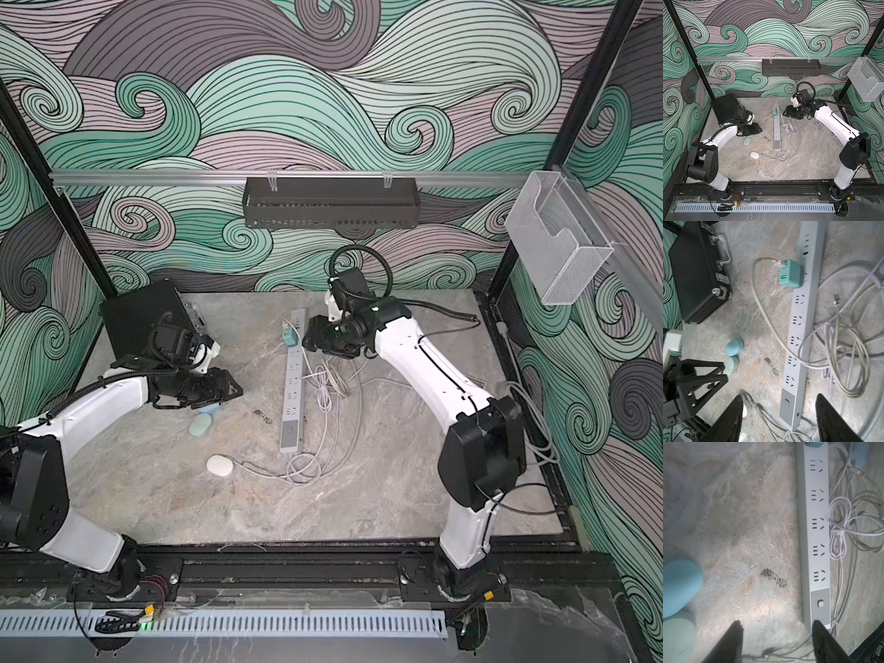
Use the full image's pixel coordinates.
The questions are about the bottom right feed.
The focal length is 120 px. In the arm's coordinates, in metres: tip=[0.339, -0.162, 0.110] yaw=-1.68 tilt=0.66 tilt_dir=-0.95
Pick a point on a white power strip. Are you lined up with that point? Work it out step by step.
White power strip: pixel (814, 537)
Where the gripper would land, going straight down: (741, 588)
Offset right in the image ≈ 0.113 m
Offset up in the image ≈ 0.073 m
Image right, in the arm's axes = (cos(yaw), sin(yaw)) = (cos(-1.68), sin(-1.68)) = (-0.109, -0.994)
Image up, in the arm's axes = (-sin(yaw), cos(yaw)) = (0.994, -0.109)
Move = offset right × image right + offset up × image up = 0.113 × (-0.109, -0.994) + 0.073 × (0.994, -0.109) = (0.060, -0.120) m
New position = tip + move = (0.339, -0.162) + (0.060, -0.120) = (0.399, -0.282) m
Length of the move = √(0.060² + (-0.120)²) = 0.134 m
Lined up (within 0.02 m)? 0.134 ≥ 0.02, so no
